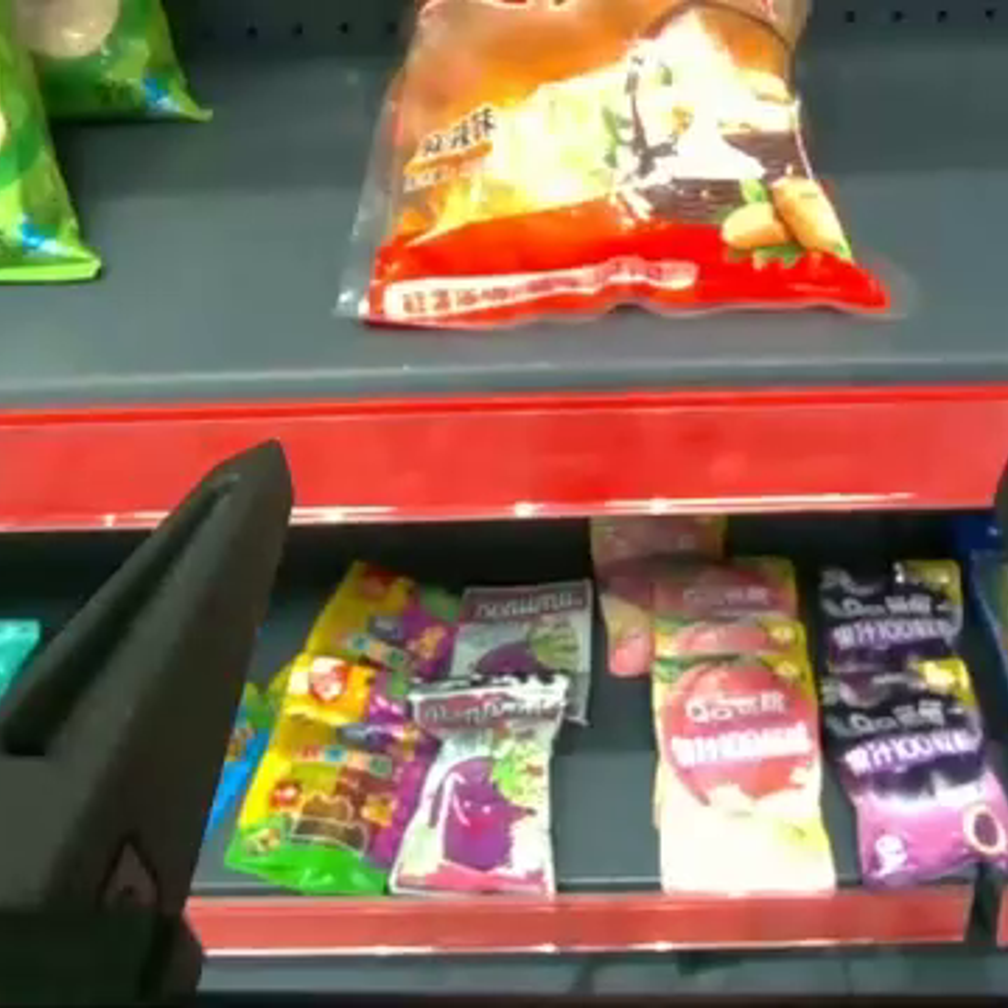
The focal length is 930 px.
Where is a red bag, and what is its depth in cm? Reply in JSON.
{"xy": [625, 166], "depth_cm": 29.7}
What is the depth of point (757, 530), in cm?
76.0
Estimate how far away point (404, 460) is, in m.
0.29
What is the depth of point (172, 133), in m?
0.43
